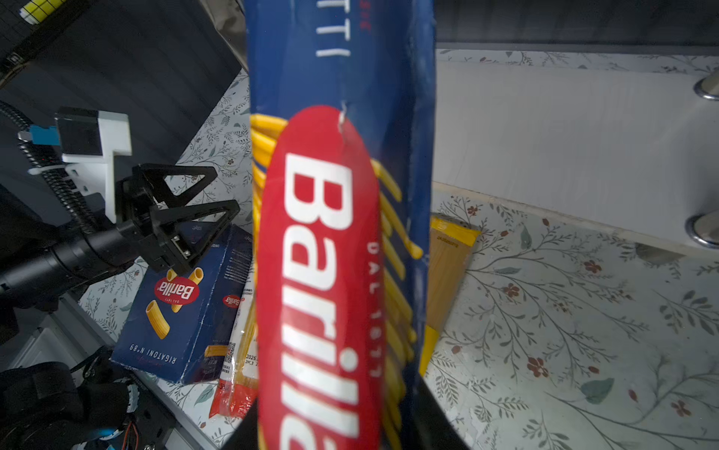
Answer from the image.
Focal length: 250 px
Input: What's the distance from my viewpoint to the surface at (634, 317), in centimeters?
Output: The range from the camera to the surface at (634, 317) is 26.1 cm.
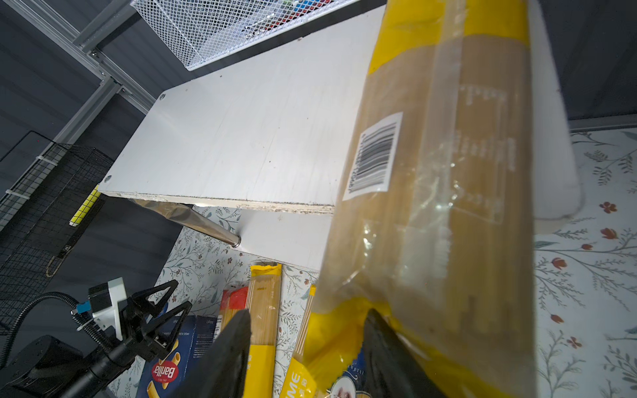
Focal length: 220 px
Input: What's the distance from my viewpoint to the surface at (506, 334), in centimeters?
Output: The range from the camera to the surface at (506, 334) is 6.2 cm.
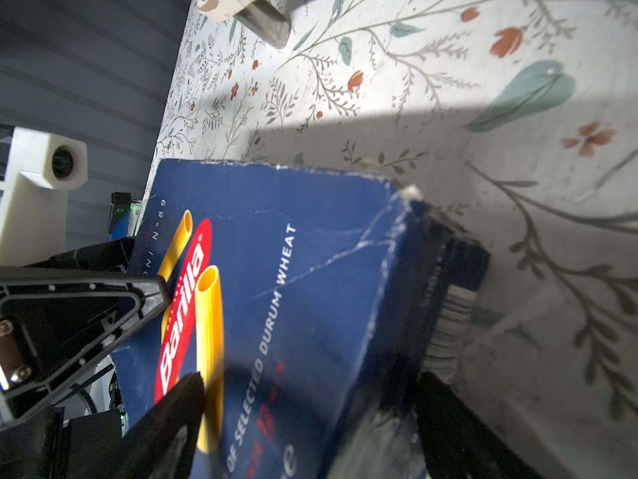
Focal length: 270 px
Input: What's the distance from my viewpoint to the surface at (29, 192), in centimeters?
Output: The range from the camera to the surface at (29, 192) is 15.5 cm.
